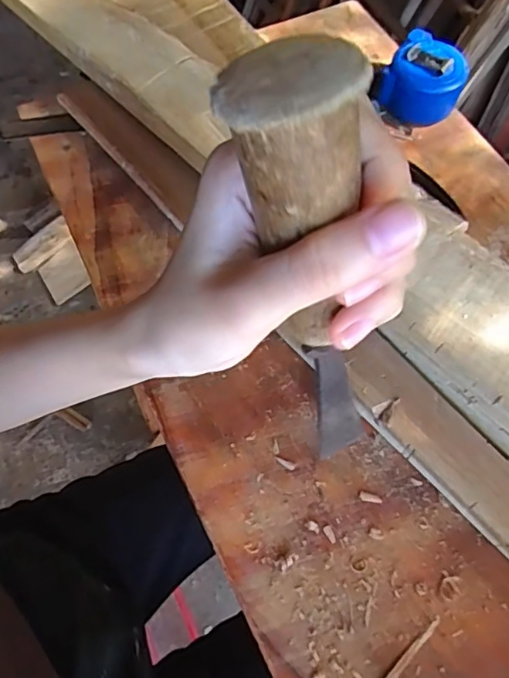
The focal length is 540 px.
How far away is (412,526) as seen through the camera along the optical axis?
1.010 feet

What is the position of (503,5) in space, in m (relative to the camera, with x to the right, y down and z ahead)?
(0.466, -0.625, 1.008)

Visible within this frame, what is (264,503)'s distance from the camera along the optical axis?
0.309 metres

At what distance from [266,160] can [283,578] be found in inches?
9.23

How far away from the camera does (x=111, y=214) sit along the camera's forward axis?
1.276 ft

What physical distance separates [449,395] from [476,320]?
0.048 m

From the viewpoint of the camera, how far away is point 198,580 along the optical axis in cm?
109.8

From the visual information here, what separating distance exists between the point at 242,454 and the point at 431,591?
12.5 centimetres

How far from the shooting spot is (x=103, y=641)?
397mm

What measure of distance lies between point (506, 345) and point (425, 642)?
6.31 inches

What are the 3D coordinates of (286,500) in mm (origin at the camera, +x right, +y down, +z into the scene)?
(18, 92, 310)

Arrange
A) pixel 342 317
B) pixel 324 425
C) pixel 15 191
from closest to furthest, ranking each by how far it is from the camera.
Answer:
pixel 342 317, pixel 324 425, pixel 15 191

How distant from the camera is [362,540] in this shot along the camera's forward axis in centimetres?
30.3

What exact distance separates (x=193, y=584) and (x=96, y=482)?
0.646m

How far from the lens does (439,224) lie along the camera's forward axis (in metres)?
0.328

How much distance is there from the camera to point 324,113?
0.406 ft

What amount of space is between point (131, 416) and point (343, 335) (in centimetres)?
113.9

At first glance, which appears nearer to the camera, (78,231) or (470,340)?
(470,340)

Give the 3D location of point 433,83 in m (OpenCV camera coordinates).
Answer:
(0.137, -0.196, 0.414)

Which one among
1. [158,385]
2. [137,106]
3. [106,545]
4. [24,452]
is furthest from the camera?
[24,452]

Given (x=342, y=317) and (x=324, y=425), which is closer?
(x=342, y=317)

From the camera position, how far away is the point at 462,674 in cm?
27.8
